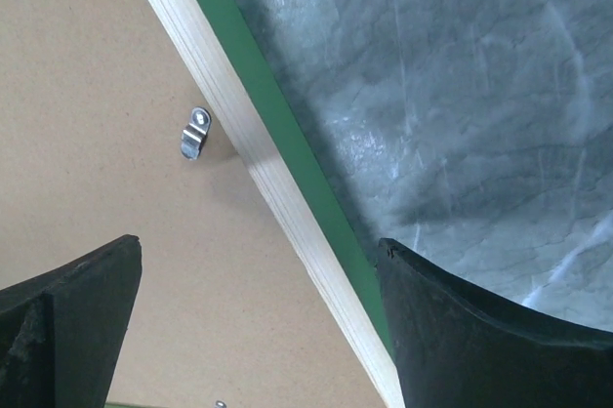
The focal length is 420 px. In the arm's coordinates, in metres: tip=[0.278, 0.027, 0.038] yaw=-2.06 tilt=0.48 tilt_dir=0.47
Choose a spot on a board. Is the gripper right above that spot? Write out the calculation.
Board: at (28, 94)
Going straight down, the gripper lands at: (272, 223)
Gap right in the image ≈ -0.121 m
Gap up in the image ≈ 0.031 m
Image right, in the arm's axes = (cos(yaw), sin(yaw)) = (cos(-2.06), sin(-2.06)) = (-0.470, -0.883)
Image up, in the arm's axes = (-sin(yaw), cos(yaw)) = (0.883, -0.470)
Move = gap right · image right + gap up · image up = -0.121 · (-0.470, -0.883) + 0.031 · (0.883, -0.470) = (0.084, 0.092) m
New position = tip + move = (0.278, 0.027) + (0.084, 0.092) = (0.362, 0.119) m
Length of the move = √(0.084² + 0.092²) = 0.125 m
Lined up (within 0.02 m)? 0.125 ≥ 0.02, so no
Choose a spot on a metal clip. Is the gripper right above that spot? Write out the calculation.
Metal clip: at (194, 133)
Going straight down, the gripper lands at: (272, 223)
Gap right in the image ≈ -0.036 m
Gap up in the image ≈ 0.026 m
Image right, in the arm's axes = (cos(yaw), sin(yaw)) = (cos(-2.06), sin(-2.06)) = (-0.470, -0.883)
Image up, in the arm's axes = (-sin(yaw), cos(yaw)) = (0.883, -0.470)
Move = gap right · image right + gap up · image up = -0.036 · (-0.470, -0.883) + 0.026 · (0.883, -0.470) = (0.040, 0.020) m
New position = tip + move = (0.278, 0.027) + (0.040, 0.020) = (0.318, 0.047) m
Length of the move = √(0.040² + 0.020²) = 0.045 m
Lined up (within 0.02 m)? 0.045 ≥ 0.02, so no
